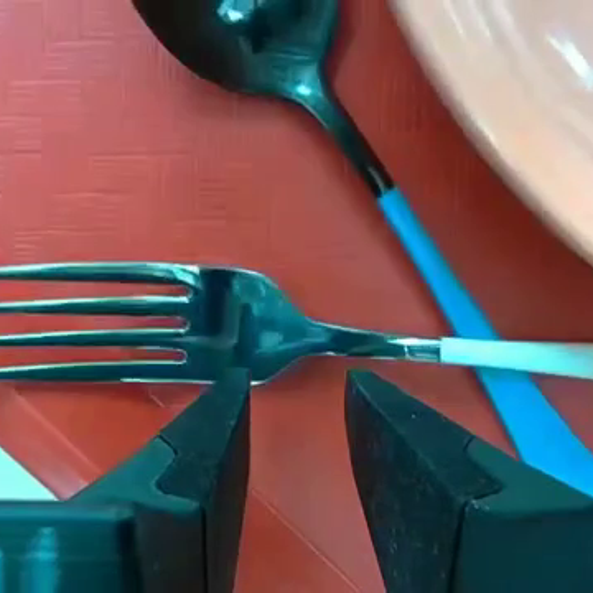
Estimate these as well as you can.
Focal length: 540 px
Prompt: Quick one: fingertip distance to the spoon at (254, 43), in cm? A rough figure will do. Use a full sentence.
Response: Measured from the fingertips, the spoon at (254, 43) is 7 cm away.

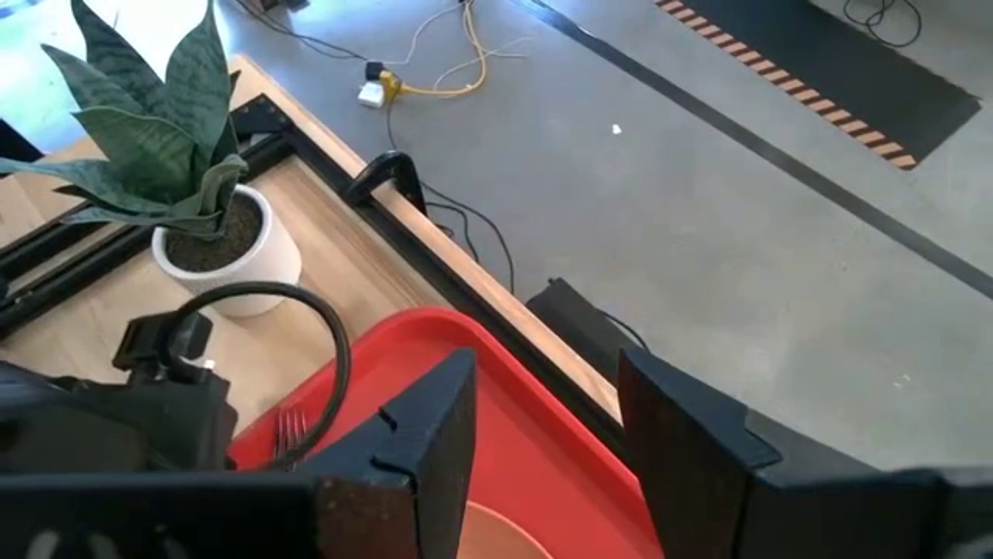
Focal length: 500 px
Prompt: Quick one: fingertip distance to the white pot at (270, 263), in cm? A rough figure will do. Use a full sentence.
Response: Measured from the fingertips, the white pot at (270, 263) is 38 cm away.

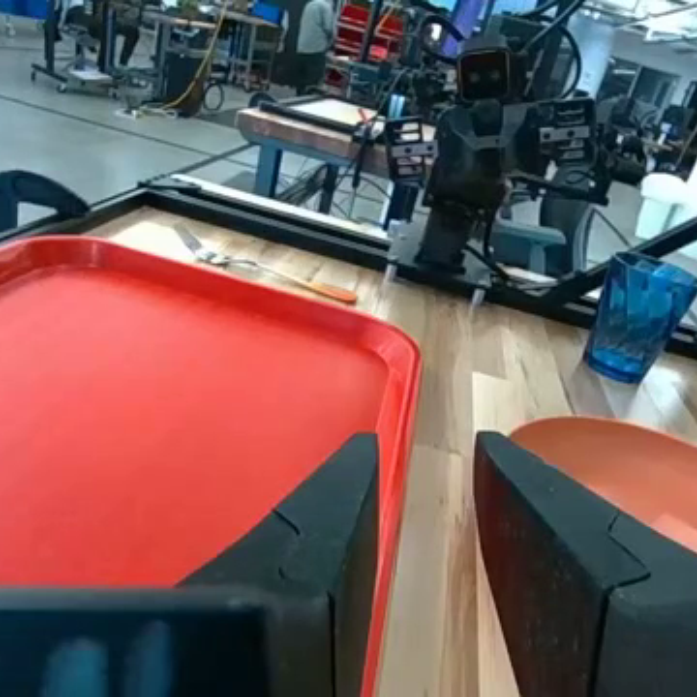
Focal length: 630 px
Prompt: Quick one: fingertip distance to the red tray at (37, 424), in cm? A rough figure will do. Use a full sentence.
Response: Measured from the fingertips, the red tray at (37, 424) is 32 cm away.

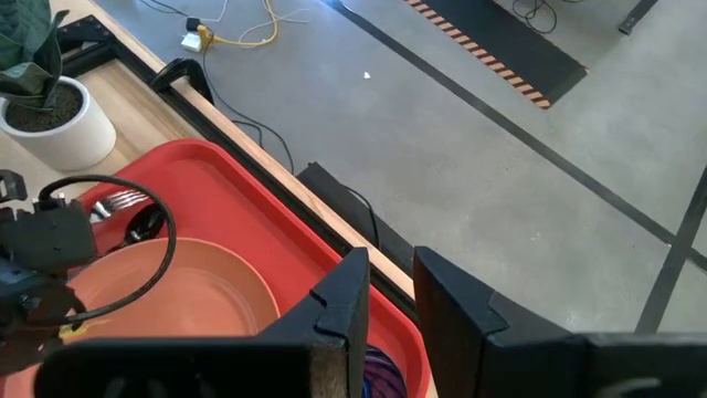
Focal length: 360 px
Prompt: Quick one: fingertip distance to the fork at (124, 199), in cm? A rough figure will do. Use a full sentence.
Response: Measured from the fingertips, the fork at (124, 199) is 45 cm away.

